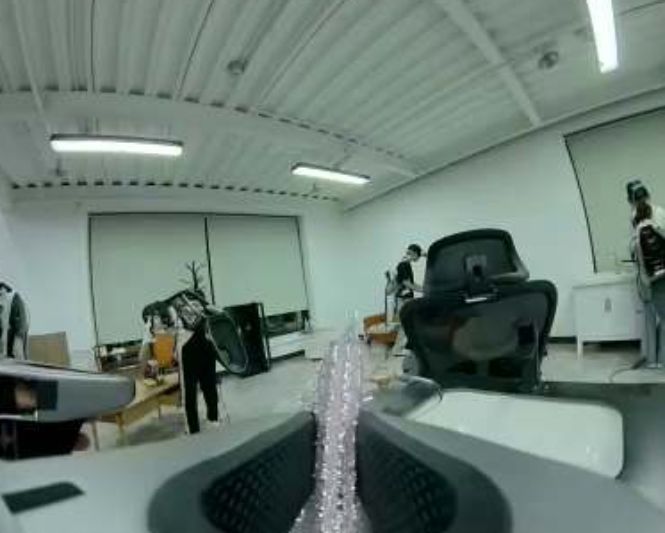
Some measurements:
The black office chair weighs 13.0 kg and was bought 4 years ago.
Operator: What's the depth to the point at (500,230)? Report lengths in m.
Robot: 0.79m.
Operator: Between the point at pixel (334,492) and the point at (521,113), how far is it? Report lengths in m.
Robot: 4.14m.
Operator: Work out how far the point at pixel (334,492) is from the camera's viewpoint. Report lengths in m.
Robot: 0.09m.
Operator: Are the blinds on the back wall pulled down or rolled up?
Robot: The blinds on the back wall are pulled down.
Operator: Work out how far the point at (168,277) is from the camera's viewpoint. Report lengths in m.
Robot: 3.68m.
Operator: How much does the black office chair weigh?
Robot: 13.0 kg
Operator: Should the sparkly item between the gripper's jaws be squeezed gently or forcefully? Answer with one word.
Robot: Gently
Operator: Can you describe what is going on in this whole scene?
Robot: This is a bright room with white walls, a ribbed white ceiling and long strip lights, where several people wearing gear on their backs are standing at different spots. One person leans over a wooden table on the left, while others stand farther back and on the right. In the foreground, the dark jaws of a gripper are around something sparkly, with a black mesh office chair beyond.
